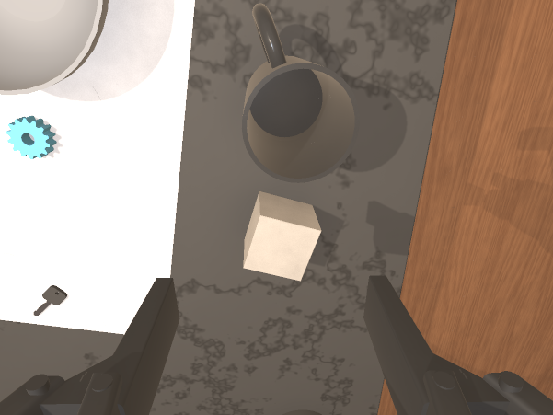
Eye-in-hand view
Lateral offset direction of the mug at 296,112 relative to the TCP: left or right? Right
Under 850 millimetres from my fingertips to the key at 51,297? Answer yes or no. Yes
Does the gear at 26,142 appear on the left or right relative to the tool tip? Left
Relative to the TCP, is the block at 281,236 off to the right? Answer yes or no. Yes
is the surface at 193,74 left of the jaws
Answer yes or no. Yes
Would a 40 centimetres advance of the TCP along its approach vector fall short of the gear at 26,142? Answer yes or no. No
